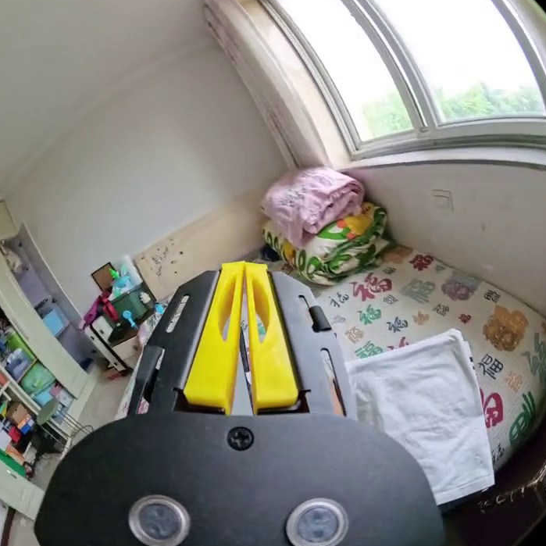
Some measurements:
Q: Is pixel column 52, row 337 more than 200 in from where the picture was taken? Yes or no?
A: No
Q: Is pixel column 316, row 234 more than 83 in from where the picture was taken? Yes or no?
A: No
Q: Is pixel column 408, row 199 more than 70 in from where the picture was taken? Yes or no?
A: No
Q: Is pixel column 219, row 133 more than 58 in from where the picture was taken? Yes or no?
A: Yes
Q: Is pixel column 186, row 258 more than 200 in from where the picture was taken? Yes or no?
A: No
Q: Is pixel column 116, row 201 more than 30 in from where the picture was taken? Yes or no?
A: Yes
